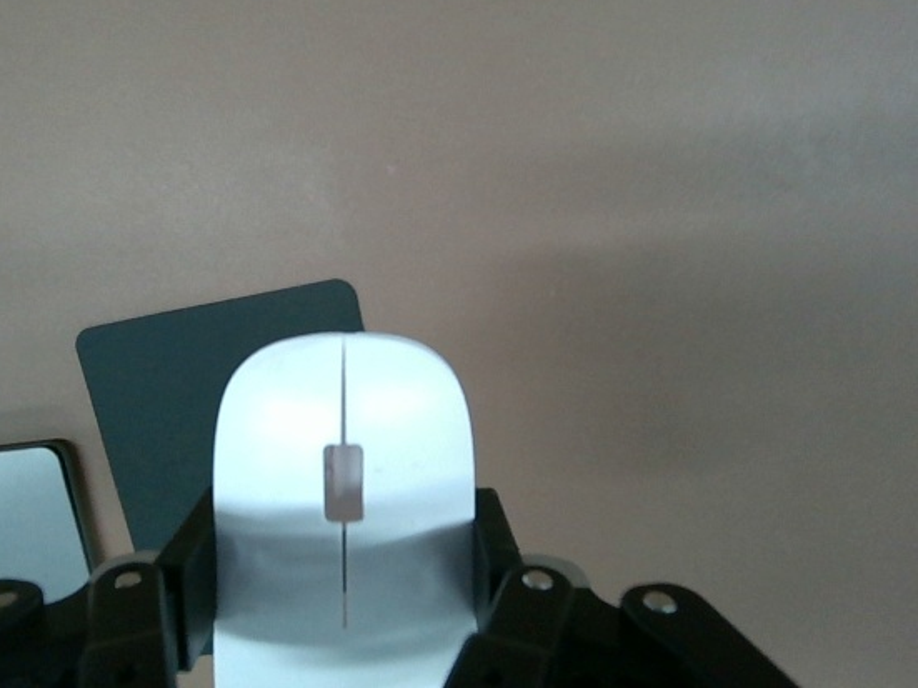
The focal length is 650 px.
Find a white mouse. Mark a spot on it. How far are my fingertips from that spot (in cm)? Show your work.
Where the fingertips would meet: at (349, 539), depth ≈ 16.4 cm
White mouse: at (345, 442), depth ≈ 13.7 cm
Forward = object depth - fingertip depth = 13.7 - 16.4 = -2.7 cm
Right of the fingertips ≈ 0.1 cm
Down from the fingertips ≈ -3.1 cm
Straight-line distance = √(forward² + right² + down²) = √((-2.7)² + 0.1² + (-3.1)²) = 4.1 cm
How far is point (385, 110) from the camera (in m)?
0.324
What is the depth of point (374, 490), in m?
0.137
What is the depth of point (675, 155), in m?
0.312
